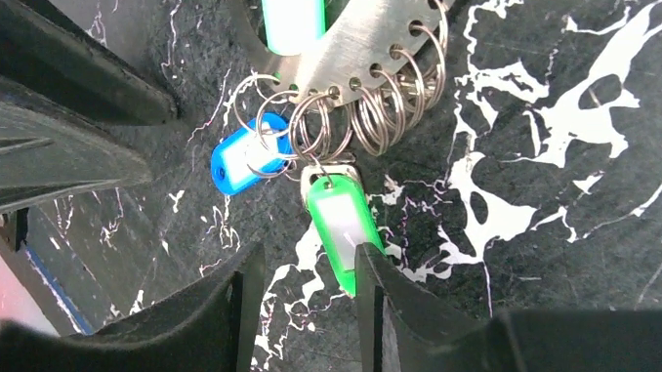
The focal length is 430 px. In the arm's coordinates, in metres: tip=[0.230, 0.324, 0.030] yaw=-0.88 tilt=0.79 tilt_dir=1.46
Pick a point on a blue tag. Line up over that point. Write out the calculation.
Blue tag: pixel (241, 151)
Spot straight below the gripper: (319, 243)
Offset right in the picture ≈ -0.037 m
Offset up in the picture ≈ 0.029 m
Picture right, in the arm's axes = (cos(yaw), sin(yaw)) = (cos(-0.88), sin(-0.88)) = (0.637, -0.771)
Picture up, in the arm's axes = (-sin(yaw), cos(yaw)) = (0.771, 0.637)
Move = offset right * picture right + offset up * picture up = -0.037 * (0.637, -0.771) + 0.029 * (0.771, 0.637) = (-0.001, 0.047) m
New position = tip + move = (0.230, 0.324) + (-0.001, 0.047) = (0.229, 0.371) m
Distance to move = sqrt((-0.001)^2 + 0.047^2) = 0.047 m
Already lined up (within 0.02 m)? 0.047 >= 0.02, so no
